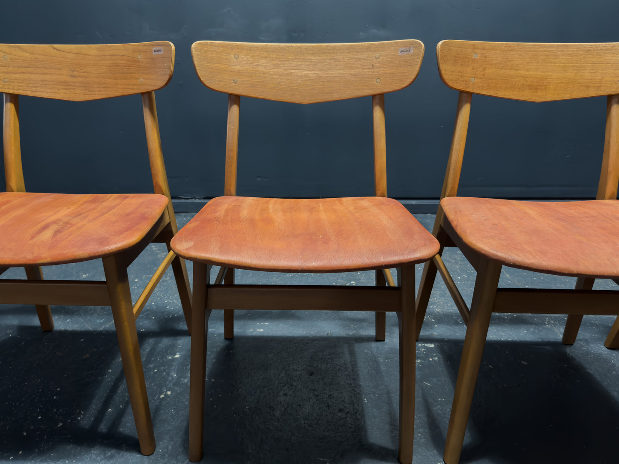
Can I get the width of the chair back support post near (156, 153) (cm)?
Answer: My estimate is 3.0cm.
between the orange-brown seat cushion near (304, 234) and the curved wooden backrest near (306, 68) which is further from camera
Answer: The curved wooden backrest is deeper.
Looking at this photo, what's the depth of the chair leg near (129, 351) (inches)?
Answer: About 30.6in from the camera.
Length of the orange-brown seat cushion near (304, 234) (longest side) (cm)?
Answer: It's 43.2cm long.
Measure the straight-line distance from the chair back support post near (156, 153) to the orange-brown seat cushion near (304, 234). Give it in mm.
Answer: I'd say 418mm.
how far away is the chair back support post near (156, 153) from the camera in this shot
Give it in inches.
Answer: Somewhere near 38.1in.
